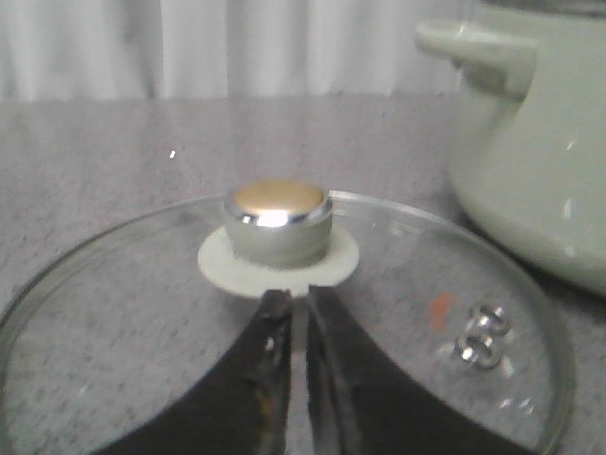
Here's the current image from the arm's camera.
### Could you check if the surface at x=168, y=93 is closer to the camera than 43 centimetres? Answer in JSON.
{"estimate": false}

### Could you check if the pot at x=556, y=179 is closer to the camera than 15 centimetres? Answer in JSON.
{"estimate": false}

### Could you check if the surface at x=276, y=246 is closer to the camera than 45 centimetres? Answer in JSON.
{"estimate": true}

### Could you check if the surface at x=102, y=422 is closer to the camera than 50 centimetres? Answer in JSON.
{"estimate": true}

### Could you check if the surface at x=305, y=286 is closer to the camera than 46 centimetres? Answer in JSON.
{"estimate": true}

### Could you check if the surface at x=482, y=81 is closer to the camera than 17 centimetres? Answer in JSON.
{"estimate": false}

